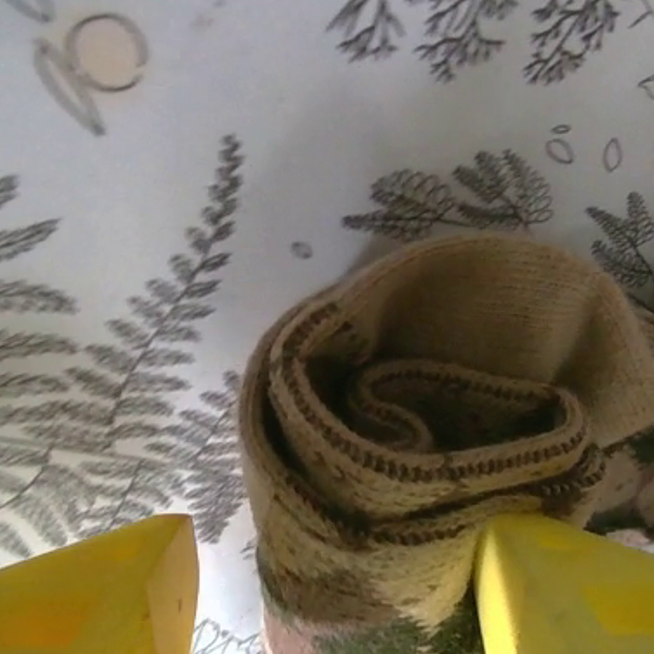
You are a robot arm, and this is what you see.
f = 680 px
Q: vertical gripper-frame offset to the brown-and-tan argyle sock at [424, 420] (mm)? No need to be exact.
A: Up by 16 mm.
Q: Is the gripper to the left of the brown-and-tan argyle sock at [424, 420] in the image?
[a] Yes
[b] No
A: a
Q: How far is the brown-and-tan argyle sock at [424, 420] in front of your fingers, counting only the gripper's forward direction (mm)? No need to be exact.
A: 7 mm.
